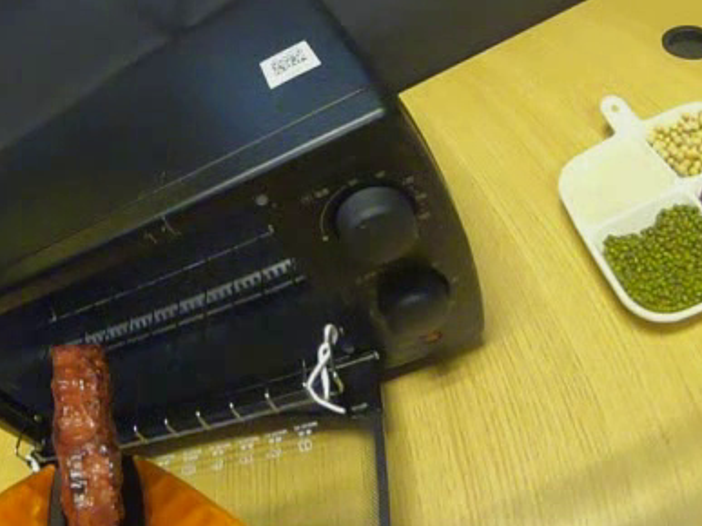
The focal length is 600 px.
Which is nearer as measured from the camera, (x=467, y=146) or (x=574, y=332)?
(x=574, y=332)

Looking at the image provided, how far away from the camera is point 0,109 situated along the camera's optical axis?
49.8 centimetres

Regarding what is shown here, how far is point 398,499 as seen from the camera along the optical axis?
0.909ft

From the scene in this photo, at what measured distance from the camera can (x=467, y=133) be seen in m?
0.45

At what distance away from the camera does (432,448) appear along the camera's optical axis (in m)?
0.29

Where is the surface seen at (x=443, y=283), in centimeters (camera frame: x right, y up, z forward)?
(4.5, -1.1, 27.7)

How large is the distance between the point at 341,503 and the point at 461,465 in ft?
0.21

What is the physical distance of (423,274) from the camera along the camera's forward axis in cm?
27.1

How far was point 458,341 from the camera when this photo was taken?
1.042 ft

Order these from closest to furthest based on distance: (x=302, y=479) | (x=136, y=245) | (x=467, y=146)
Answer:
(x=136, y=245) → (x=302, y=479) → (x=467, y=146)

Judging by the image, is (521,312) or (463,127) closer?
(521,312)

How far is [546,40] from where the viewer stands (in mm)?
491

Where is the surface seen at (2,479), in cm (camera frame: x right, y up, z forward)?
(-25.2, -20.3, 37.1)

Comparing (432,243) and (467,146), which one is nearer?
(432,243)

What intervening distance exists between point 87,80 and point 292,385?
1.333 feet

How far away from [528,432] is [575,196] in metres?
0.16

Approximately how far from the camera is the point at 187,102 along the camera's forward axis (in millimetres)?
292

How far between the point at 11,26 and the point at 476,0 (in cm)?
46.0

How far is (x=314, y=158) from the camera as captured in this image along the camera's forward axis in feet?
0.70

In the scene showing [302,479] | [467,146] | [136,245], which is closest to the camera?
[136,245]

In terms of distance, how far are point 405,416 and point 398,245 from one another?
0.12 m

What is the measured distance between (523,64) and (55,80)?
0.45 meters

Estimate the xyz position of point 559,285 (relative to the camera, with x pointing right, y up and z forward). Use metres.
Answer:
(0.125, -0.016, 0.328)
